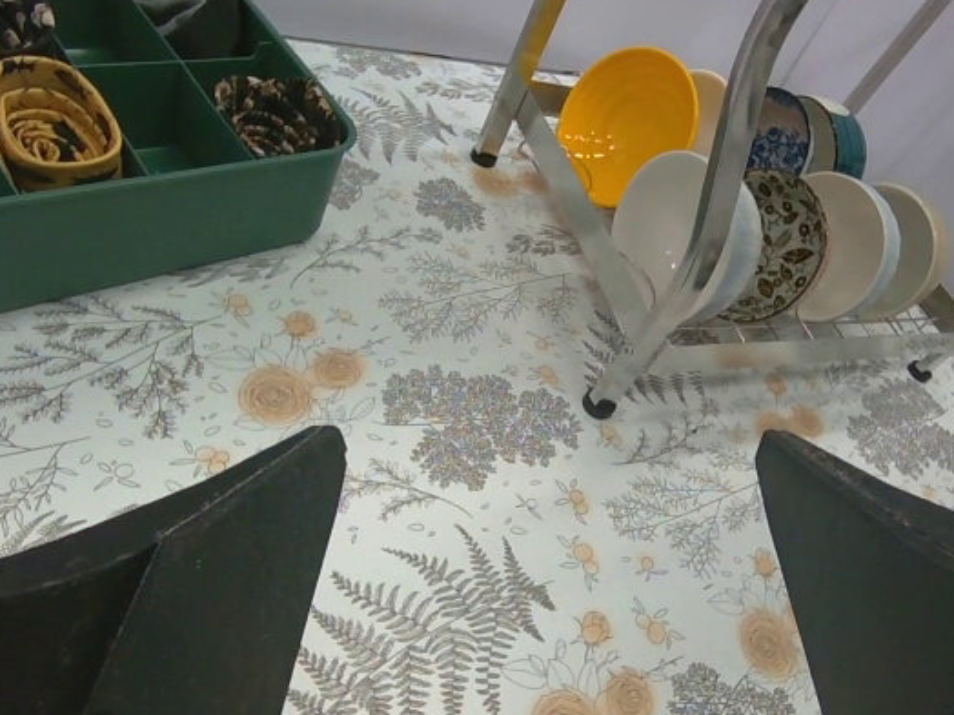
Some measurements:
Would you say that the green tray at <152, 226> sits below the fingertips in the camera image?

No.

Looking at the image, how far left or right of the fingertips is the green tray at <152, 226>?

Should be 21.6 centimeters left.

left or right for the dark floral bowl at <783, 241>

Pretty sure it's right.

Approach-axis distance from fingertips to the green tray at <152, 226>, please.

Close to 21.5 centimeters.

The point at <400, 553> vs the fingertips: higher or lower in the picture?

The point at <400, 553> is lower in the picture.

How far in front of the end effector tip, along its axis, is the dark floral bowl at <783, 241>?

30.1 centimeters.

